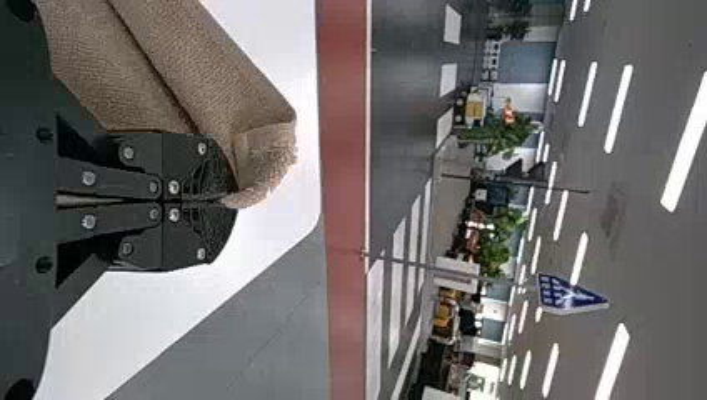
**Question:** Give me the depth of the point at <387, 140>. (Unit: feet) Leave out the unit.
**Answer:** 12.6

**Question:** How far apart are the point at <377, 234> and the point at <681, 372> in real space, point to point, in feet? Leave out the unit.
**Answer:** 9.2

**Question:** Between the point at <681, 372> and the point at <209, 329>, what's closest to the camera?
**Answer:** point at <209, 329>

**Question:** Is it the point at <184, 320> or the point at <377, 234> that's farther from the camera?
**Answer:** point at <377, 234>

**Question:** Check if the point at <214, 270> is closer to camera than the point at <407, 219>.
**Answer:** yes

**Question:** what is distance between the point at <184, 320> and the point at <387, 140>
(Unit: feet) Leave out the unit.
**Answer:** 11.7

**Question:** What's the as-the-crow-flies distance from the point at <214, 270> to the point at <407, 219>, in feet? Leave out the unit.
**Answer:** 16.4

